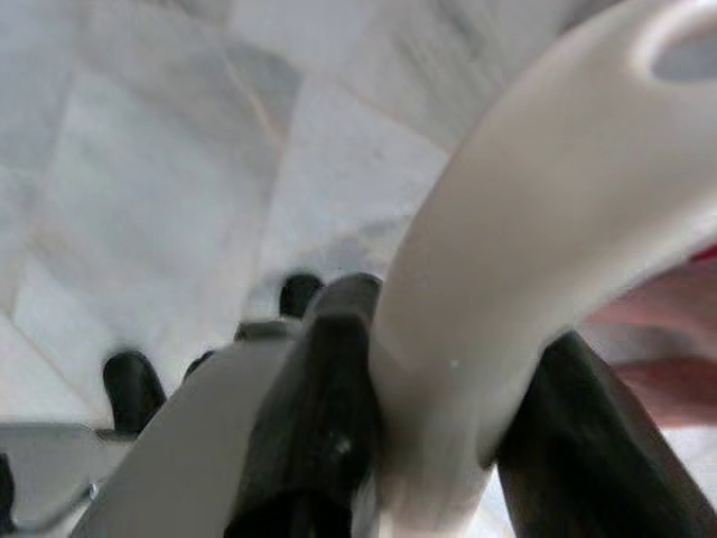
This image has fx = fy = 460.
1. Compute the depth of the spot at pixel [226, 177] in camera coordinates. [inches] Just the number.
24.6
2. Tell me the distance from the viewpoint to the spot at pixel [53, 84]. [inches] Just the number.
24.7
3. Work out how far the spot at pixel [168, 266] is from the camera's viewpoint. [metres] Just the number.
0.634
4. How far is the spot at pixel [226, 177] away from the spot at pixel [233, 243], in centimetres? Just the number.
9.2
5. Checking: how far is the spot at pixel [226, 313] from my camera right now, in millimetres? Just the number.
634
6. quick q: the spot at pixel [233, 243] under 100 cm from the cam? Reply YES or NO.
YES
